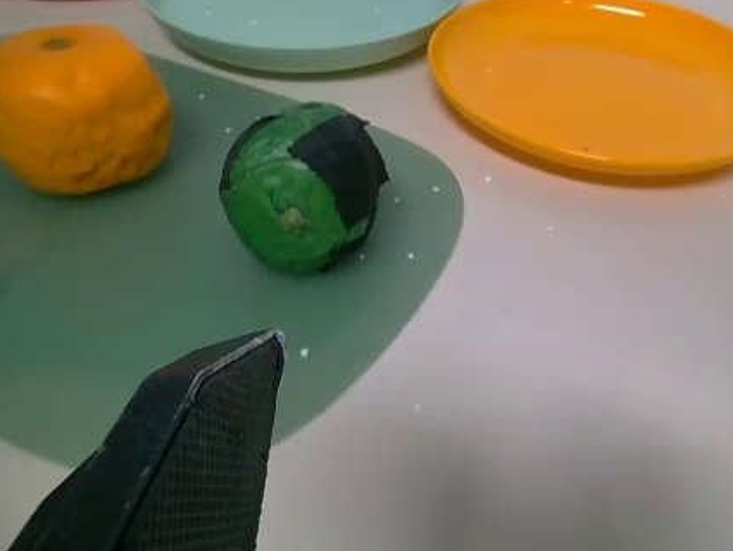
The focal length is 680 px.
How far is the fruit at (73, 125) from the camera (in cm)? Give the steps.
Real span ≈ 6.8 cm
Edge pixels: (73, 26), (73, 194)
Span in pixels = 194 - 26 = 168 px
Depth = focal length · real span / span in pixels = 680 · 6.8 / 168 = 27.5 cm
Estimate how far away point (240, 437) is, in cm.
8.2
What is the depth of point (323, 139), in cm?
24.7
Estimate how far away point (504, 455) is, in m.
0.222
